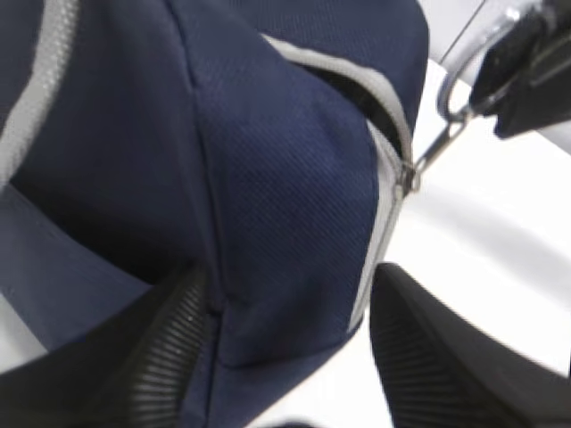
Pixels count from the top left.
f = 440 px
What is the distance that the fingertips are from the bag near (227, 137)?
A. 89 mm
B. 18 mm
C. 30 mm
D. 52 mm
D
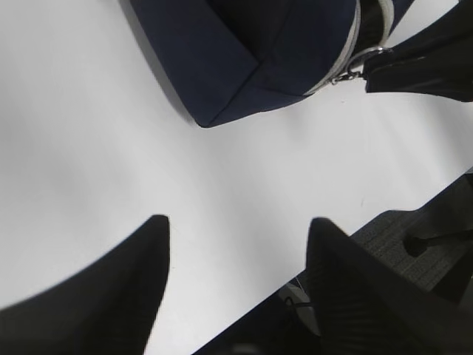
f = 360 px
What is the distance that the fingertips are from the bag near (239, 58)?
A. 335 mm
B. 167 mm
B
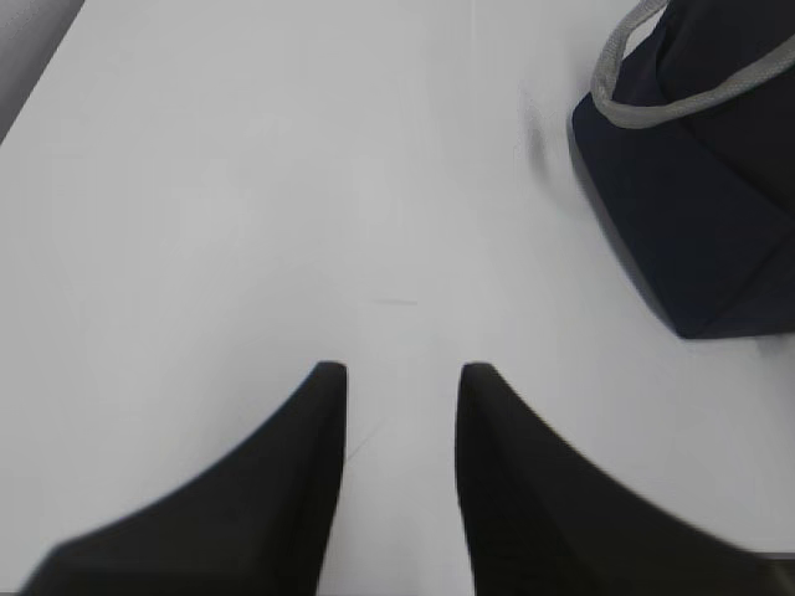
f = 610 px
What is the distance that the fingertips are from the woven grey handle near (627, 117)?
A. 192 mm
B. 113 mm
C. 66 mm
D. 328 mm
D
